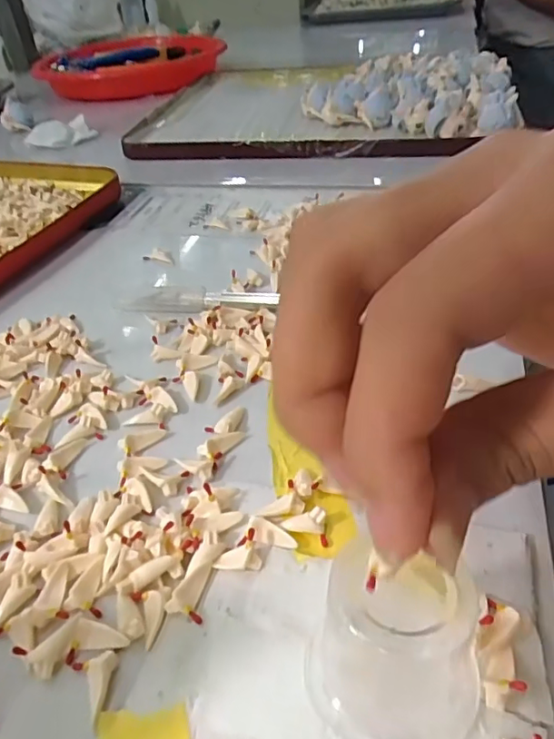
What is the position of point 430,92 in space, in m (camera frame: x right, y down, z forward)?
(0.125, -0.226, 0.450)

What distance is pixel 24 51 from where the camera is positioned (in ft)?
2.497

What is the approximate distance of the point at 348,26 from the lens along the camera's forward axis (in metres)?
0.889

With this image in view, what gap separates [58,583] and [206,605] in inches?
1.64

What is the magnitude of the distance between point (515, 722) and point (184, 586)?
0.081 meters

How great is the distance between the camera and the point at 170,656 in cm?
13.4

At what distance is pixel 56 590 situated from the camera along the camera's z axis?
149 millimetres

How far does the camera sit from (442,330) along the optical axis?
8.6cm

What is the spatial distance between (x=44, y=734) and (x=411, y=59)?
542 millimetres

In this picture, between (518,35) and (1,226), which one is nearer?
(1,226)

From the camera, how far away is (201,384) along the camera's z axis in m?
0.217

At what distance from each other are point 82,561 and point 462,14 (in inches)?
39.40

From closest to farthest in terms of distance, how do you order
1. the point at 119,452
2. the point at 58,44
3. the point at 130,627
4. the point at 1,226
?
the point at 130,627, the point at 119,452, the point at 1,226, the point at 58,44

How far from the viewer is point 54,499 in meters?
0.175

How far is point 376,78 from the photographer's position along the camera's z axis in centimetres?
46.8

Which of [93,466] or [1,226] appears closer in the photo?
[93,466]

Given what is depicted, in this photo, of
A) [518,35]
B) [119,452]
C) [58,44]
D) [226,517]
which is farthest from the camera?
[518,35]

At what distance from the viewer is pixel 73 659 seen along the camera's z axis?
138mm

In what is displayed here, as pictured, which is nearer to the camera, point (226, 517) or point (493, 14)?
point (226, 517)

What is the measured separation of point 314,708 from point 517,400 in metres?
0.079

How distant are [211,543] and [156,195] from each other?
27.9 cm

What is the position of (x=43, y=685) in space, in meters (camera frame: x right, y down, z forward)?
(-0.057, 0.077, 0.134)

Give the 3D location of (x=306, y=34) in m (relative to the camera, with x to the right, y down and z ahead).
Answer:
(0.049, -0.561, 0.925)
